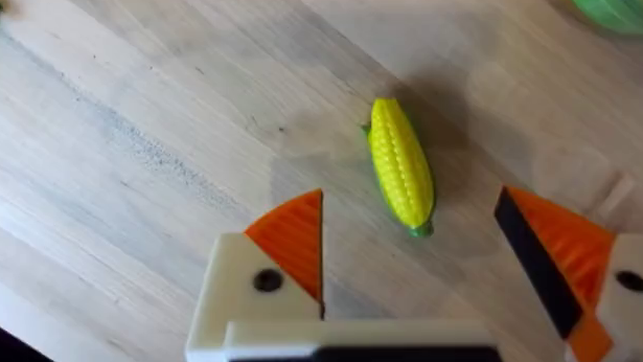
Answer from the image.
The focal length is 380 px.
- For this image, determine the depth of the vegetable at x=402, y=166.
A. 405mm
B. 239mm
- B
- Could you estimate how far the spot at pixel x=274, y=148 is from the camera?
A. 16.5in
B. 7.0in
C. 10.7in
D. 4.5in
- C
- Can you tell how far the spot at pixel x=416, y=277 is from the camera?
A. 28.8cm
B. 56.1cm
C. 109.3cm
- A
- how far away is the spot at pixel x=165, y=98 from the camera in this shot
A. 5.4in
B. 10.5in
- B
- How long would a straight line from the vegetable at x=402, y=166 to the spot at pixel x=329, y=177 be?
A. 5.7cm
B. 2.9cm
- A
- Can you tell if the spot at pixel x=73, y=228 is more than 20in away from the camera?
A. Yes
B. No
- B
